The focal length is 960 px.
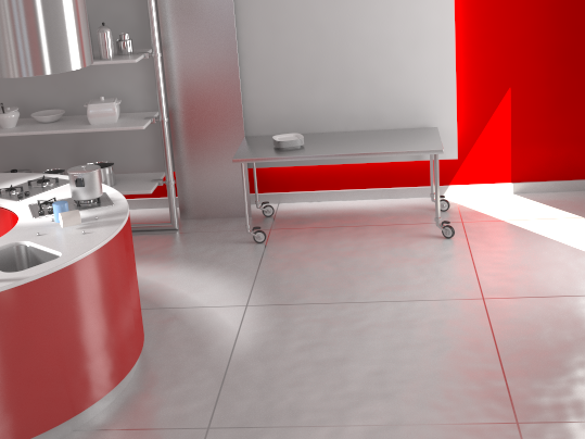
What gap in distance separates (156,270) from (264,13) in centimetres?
219

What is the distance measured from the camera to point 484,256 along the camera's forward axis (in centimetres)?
675

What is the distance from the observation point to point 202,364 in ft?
17.9

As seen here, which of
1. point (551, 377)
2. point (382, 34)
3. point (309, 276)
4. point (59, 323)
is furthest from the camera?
point (382, 34)

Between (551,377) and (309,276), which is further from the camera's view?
(309,276)

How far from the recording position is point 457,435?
180 inches

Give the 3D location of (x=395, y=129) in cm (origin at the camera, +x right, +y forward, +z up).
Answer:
(82, 763, 71)

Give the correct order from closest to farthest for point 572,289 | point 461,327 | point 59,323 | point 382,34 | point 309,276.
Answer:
point 59,323 → point 461,327 → point 572,289 → point 309,276 → point 382,34

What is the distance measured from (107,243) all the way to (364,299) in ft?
6.29

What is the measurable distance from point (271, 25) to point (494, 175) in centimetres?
225

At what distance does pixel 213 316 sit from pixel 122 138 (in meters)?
2.41

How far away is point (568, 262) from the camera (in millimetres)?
6545

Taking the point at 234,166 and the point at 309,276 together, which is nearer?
the point at 309,276

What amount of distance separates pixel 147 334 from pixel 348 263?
1.62 meters

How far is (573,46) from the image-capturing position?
302 inches

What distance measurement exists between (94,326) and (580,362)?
256cm

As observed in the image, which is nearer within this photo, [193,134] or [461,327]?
[461,327]

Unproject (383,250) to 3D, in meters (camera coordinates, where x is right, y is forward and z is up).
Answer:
(0.66, 7.01, -0.22)

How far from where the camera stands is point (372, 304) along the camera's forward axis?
6097 mm

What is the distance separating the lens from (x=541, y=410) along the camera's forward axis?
475 centimetres

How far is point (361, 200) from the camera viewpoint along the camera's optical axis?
8.20m

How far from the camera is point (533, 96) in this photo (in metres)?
7.83

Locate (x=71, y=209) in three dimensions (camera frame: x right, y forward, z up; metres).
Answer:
(-1.26, 5.45, 0.06)
